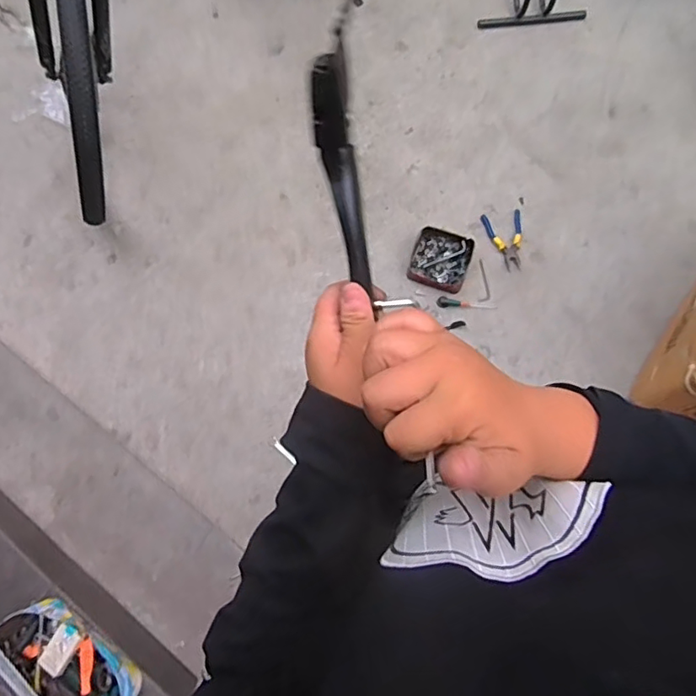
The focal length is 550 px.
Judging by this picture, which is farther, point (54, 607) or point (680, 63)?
point (680, 63)

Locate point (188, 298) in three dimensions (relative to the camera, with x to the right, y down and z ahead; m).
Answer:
(-0.434, -0.134, 1.495)

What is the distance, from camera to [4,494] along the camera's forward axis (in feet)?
4.477

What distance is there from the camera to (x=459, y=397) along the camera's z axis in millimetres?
274

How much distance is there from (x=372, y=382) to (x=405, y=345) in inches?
1.16

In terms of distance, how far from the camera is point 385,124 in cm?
167.7

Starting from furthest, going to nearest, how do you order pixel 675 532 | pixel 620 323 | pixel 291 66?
pixel 291 66
pixel 620 323
pixel 675 532

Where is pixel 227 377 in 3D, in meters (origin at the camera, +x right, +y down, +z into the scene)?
(-0.305, 0.076, 1.398)

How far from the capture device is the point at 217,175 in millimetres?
1620

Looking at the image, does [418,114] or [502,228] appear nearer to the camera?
[502,228]

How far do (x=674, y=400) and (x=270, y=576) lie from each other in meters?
1.097

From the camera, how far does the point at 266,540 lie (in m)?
0.352

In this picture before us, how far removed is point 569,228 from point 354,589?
4.631 feet

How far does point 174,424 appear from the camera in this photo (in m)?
1.392

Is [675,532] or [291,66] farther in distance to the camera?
[291,66]

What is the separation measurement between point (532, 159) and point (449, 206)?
0.286 metres

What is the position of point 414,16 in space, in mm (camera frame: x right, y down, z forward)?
(223, -1119, 1856)

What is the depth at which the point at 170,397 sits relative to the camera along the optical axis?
1.417 metres

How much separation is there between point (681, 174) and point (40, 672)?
197.3 centimetres

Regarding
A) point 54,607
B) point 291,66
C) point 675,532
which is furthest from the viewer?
point 291,66

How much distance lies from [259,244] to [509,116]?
86.6cm

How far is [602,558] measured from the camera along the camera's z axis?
0.264 metres

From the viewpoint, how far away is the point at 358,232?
0.340 meters
